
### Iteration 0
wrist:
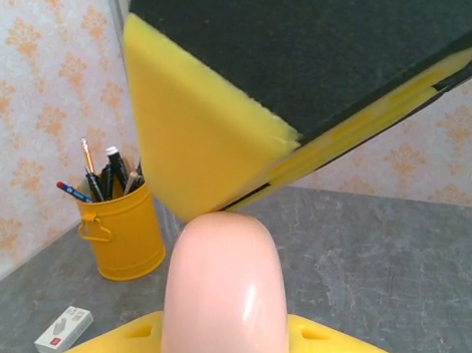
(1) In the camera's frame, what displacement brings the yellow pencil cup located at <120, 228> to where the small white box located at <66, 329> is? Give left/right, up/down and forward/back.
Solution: Left: 4 cm; down: 10 cm; back: 5 cm

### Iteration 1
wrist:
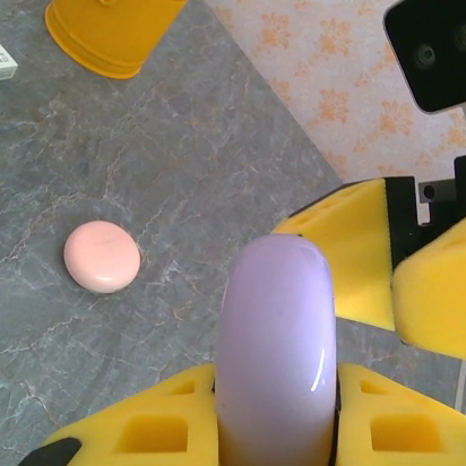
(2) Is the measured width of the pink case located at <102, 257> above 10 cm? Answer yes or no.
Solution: No
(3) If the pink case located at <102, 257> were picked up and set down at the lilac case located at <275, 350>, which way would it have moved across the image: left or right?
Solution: Right
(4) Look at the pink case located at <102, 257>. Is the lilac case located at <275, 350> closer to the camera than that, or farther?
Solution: Closer
